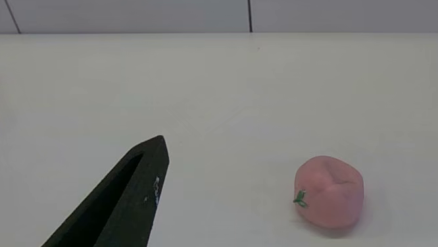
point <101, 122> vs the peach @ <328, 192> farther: Point <101, 122>.
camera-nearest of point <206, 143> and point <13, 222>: Point <13, 222>.
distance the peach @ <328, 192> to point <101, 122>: 11.5 inches.
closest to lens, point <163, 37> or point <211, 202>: Point <211, 202>.
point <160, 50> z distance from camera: 25.6 inches.
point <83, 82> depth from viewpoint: 23.2 inches.
